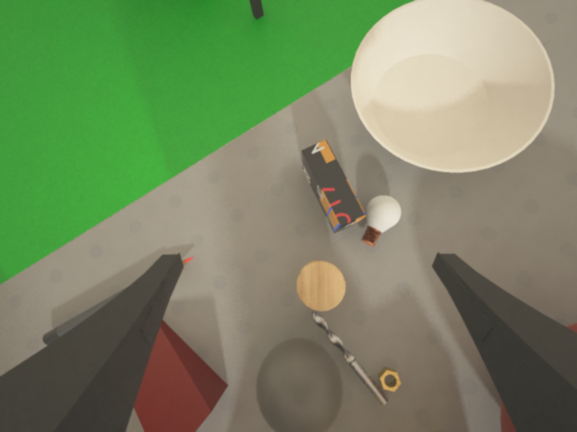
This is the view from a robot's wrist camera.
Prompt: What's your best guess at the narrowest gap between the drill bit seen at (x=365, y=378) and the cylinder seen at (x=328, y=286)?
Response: Around 0.8 cm

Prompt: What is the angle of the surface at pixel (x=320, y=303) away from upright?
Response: Around 90 deg

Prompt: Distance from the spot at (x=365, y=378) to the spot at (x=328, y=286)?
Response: Around 8.2 cm

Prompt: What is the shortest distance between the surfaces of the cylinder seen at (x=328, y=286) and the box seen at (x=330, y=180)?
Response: Around 2.4 cm

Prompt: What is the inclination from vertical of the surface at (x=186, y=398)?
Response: Around 69 deg

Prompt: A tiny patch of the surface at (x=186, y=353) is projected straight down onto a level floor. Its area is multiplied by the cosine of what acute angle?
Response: Around 90 deg

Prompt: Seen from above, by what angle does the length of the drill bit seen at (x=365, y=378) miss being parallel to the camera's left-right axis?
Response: Around 50 deg

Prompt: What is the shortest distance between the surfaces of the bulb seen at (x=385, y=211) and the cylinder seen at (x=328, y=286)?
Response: Around 2.9 cm

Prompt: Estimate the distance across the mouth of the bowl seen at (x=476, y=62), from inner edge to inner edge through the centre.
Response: Around 13.3 cm

